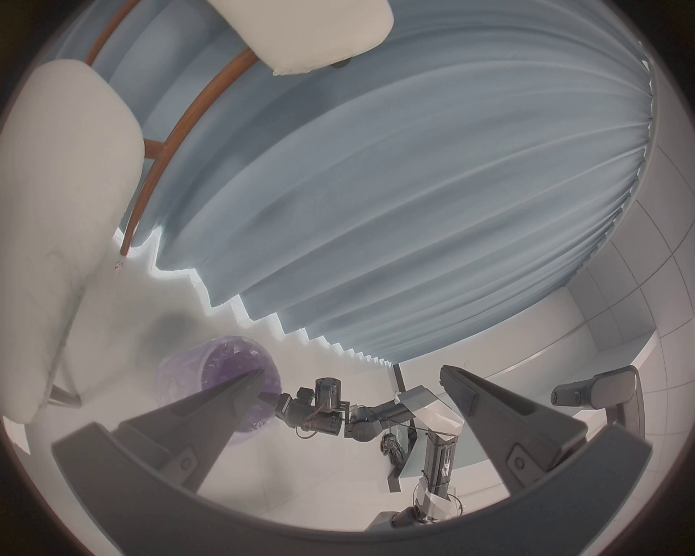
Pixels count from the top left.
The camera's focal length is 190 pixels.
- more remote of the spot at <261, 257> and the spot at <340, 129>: The spot at <261, 257>
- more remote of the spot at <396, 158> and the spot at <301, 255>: The spot at <301, 255>
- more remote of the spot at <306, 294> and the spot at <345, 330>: The spot at <345, 330>
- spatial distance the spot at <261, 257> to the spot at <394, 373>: 262.4 cm
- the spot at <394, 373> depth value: 248.3 cm
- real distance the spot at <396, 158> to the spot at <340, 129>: 13.8 cm
